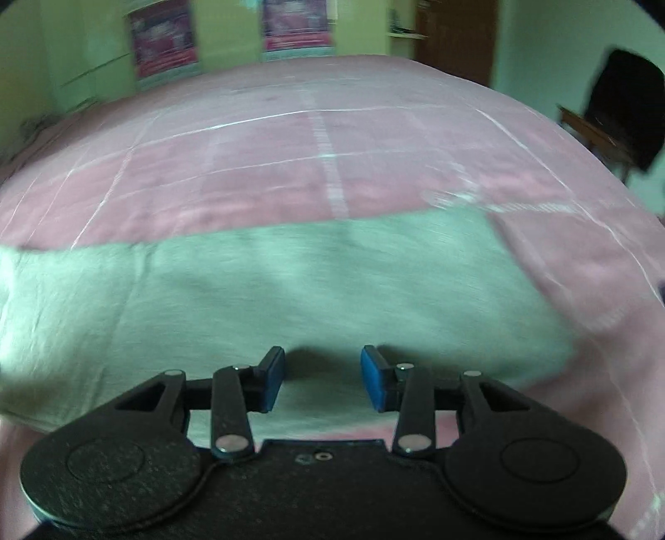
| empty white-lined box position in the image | Empty white-lined box not visible |
